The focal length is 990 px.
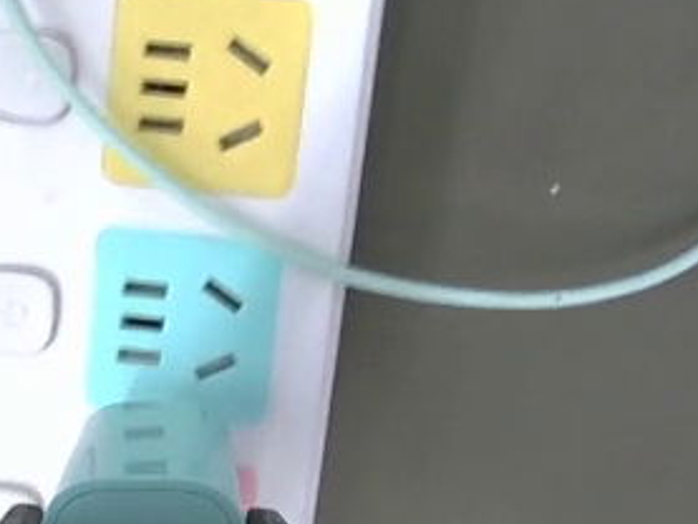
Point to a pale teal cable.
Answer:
(578, 298)

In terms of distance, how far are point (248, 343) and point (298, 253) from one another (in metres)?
0.019

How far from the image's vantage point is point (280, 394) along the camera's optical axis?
183 millimetres

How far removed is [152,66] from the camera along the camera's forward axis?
0.176m

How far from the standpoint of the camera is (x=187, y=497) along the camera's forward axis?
0.127 metres

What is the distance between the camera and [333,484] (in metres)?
0.217

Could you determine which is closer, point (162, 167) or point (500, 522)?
point (162, 167)

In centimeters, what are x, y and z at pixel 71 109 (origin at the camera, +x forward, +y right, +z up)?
(17.5, -4.9, 2.7)

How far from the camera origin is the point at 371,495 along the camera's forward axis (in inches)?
8.59

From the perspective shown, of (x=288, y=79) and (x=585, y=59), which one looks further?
(x=585, y=59)

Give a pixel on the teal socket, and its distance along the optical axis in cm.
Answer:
[185, 321], 17.9 cm

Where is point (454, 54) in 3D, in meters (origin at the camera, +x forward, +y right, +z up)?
(0.211, 0.020, 0.041)

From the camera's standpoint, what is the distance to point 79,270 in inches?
7.00

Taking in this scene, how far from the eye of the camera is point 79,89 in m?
0.174

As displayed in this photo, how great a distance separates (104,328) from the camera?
0.583 ft

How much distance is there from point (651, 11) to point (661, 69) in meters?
0.011

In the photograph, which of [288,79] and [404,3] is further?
[404,3]

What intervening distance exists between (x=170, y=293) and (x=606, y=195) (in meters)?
0.094

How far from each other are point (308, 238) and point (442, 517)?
0.255 ft
